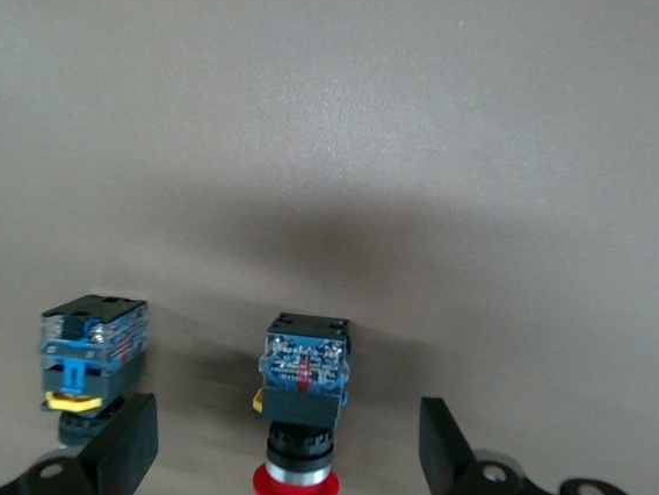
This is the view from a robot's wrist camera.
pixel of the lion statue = not in view
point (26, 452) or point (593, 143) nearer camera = point (593, 143)
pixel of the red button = (304, 411)
